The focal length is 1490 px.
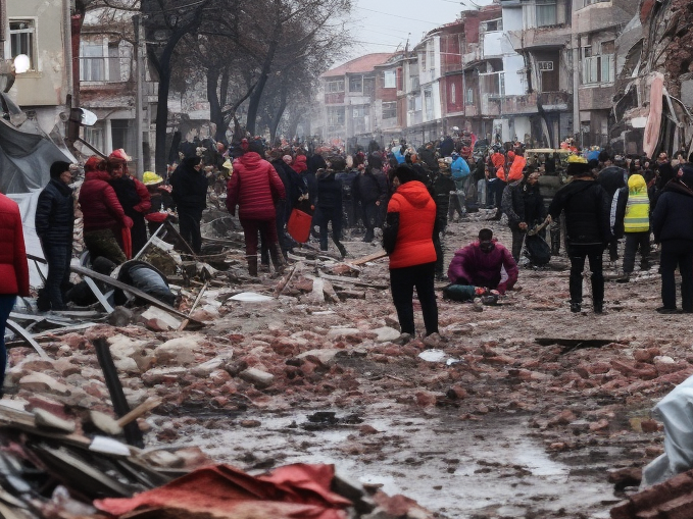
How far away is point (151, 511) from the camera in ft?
19.9

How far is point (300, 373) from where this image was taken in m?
13.1

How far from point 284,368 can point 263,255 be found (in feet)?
32.4

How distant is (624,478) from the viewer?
8.66 metres

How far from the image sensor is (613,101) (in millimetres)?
49167

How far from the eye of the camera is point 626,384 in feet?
39.8

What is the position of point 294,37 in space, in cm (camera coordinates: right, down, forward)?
(-246, -1050, 7000)

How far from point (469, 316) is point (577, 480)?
865cm

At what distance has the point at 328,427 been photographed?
10.9 meters

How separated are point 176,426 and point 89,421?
10.2 ft

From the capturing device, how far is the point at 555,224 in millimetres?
26890

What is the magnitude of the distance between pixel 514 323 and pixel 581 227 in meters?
1.33

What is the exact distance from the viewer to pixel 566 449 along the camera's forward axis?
9.89 m

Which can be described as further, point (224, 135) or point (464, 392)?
point (224, 135)

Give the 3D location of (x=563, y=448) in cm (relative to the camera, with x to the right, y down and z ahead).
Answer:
(144, 125, 991)

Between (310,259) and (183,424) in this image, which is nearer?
(183,424)

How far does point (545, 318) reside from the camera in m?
17.1

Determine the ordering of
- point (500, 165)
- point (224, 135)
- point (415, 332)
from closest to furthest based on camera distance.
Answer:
1. point (415, 332)
2. point (500, 165)
3. point (224, 135)

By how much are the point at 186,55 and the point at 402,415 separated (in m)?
51.9

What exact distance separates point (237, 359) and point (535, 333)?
3.63m

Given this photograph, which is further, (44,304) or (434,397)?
(44,304)

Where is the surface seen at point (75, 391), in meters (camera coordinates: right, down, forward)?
(-2.14, 1.04, 11.75)

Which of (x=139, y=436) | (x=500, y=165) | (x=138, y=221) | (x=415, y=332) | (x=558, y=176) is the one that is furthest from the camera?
(x=500, y=165)
